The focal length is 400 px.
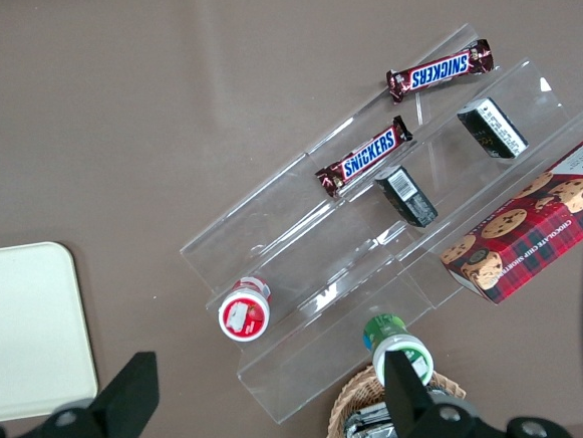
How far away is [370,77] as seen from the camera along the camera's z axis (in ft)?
1.864

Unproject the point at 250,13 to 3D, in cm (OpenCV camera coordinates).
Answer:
(-5.7, -28.7, 56.0)

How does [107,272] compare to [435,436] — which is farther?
[107,272]

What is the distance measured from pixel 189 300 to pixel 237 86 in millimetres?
321

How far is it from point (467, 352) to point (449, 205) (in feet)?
0.747

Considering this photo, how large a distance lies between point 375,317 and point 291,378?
0.147 m

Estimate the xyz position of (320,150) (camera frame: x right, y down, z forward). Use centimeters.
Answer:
(4.2, -9.9, 57.3)

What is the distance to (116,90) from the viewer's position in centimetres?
57.0

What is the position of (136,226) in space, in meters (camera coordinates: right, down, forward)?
(-0.225, 0.011, 0.587)

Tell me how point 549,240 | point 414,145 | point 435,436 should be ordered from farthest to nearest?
point 414,145, point 549,240, point 435,436

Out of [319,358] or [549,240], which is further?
[319,358]

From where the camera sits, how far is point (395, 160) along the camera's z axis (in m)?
0.509

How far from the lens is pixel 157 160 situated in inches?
22.76

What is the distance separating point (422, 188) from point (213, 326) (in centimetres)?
37.3

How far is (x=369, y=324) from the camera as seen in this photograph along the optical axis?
451 mm

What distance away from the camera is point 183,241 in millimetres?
588

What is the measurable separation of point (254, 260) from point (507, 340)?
0.401 m

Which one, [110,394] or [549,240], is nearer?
[110,394]

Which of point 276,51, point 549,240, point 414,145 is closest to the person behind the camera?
point 549,240

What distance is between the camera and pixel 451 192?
575 millimetres

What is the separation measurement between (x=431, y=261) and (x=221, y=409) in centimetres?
39.1

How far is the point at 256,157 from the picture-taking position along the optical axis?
1.900 feet

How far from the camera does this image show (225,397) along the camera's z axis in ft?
2.006
